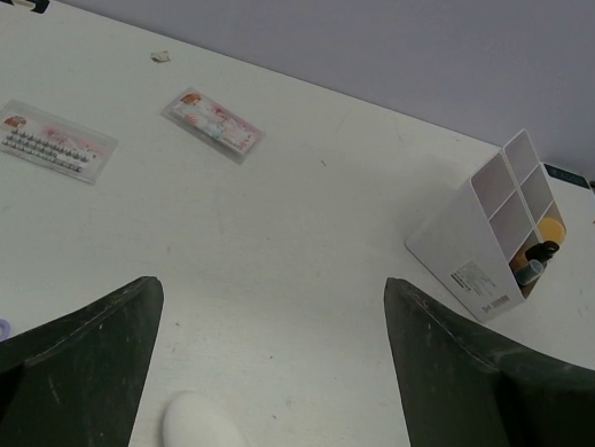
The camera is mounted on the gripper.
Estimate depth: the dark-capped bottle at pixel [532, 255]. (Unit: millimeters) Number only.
549
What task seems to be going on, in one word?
Tidying
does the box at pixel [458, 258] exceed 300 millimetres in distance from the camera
yes
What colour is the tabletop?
The tabletop is white.
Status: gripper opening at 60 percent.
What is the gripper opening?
The gripper opening is 60 percent.
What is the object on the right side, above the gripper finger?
It is an organizer with several compartments, holding a few small items.
